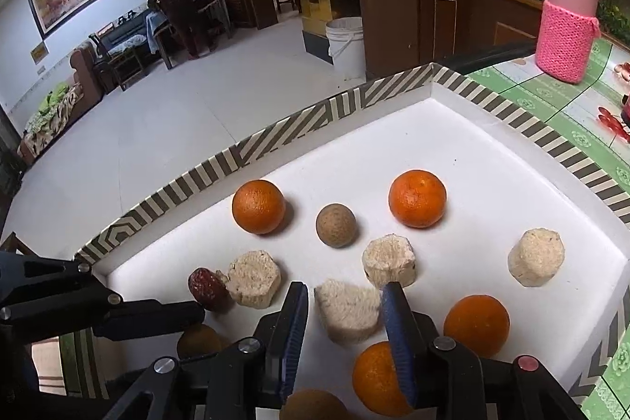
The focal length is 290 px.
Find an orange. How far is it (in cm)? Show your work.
Position in the image: (416, 193)
Edges: (388, 194), (445, 203)
Size in the image = sqrt((445 - 388)^2 + (203 - 194)^2) = 58 px
Actual size: about 3.1 cm
Depth = focal length * actual size / size in the image = 290 * 3.1 / 58 = 15.5 cm
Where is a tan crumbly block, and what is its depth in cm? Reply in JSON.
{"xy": [535, 258], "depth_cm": 12.1}
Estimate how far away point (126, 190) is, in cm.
138.7
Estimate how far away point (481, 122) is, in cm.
20.3
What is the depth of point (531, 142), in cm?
17.0
